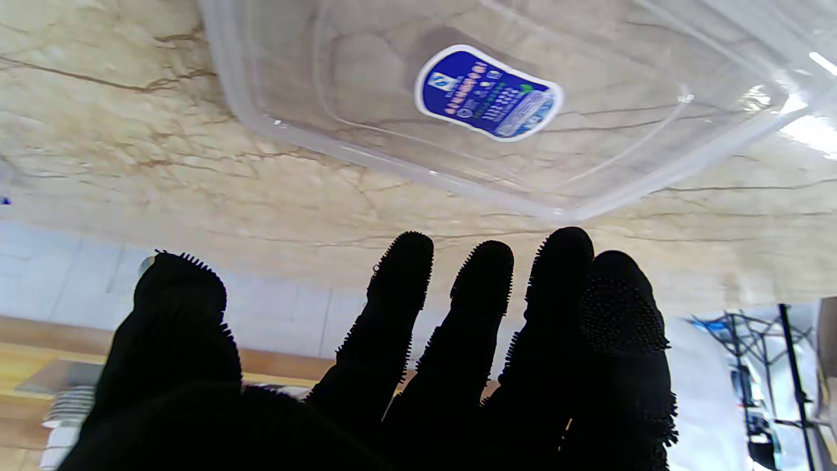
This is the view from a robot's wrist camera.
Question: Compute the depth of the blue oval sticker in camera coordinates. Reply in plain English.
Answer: The blue oval sticker has a depth from the camera of 15.0cm.

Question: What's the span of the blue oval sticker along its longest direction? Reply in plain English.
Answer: The longest side of the blue oval sticker is approximately 6.2cm.

